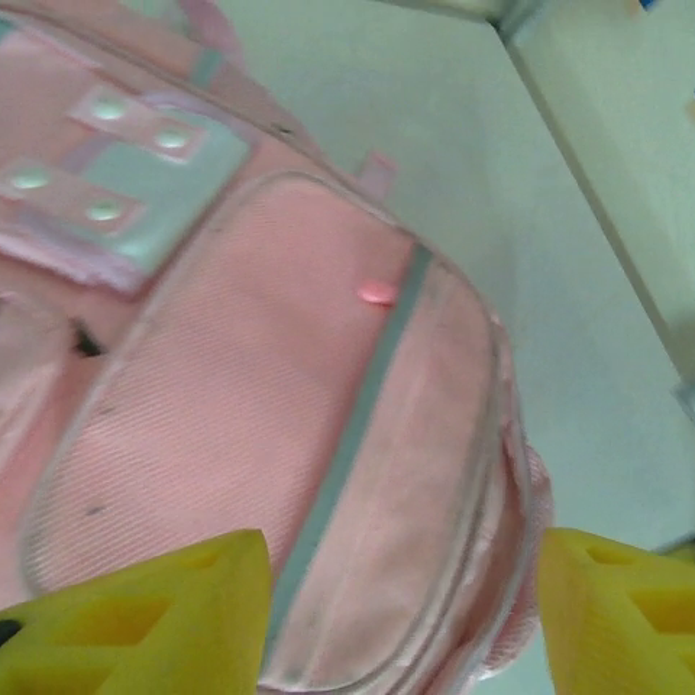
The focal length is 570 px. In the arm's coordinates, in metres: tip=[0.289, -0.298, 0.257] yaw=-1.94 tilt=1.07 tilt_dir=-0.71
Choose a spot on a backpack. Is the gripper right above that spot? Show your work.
Backpack: pixel (194, 340)
Going straight down, the gripper lands at: (206, 606)
Offset right in the image ≈ -0.020 m
Offset up in the image ≈ 0.094 m
Image right, in the arm's axes = (cos(yaw), sin(yaw)) = (cos(-1.94), sin(-1.94)) = (-0.361, -0.933)
Image up, in the arm's axes = (-sin(yaw), cos(yaw)) = (0.933, -0.361)
Move = offset right × image right + offset up × image up = -0.020 × (-0.361, -0.933) + 0.094 × (0.933, -0.361) = (0.095, -0.015) m
Target = tip + move = (0.289, -0.298) + (0.095, -0.015) = (0.384, -0.313) m
Length of the move = √(0.095² + (-0.015)²) = 0.096 m
Lined up (within 0.02 m)? 0.096 ≥ 0.02, so no
